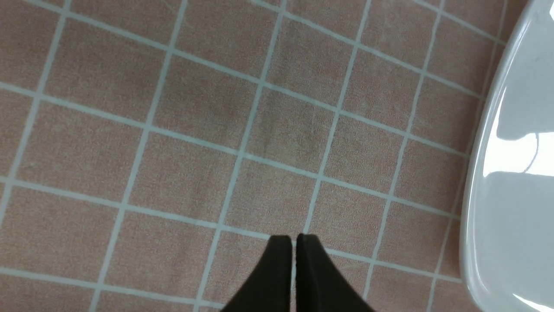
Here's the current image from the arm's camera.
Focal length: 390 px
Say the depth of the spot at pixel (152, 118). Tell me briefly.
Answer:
Looking through the camera, the spot at pixel (152, 118) is about 190 millimeters away.
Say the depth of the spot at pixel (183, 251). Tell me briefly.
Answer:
Looking through the camera, the spot at pixel (183, 251) is about 198 millimeters away.
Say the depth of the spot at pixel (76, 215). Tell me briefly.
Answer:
Looking through the camera, the spot at pixel (76, 215) is about 182 millimeters away.
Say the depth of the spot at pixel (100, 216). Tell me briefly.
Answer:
Looking through the camera, the spot at pixel (100, 216) is about 185 millimeters away.
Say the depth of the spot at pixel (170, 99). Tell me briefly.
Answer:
Looking through the camera, the spot at pixel (170, 99) is about 193 millimeters away.
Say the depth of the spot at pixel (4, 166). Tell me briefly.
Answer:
Looking through the camera, the spot at pixel (4, 166) is about 172 millimeters away.
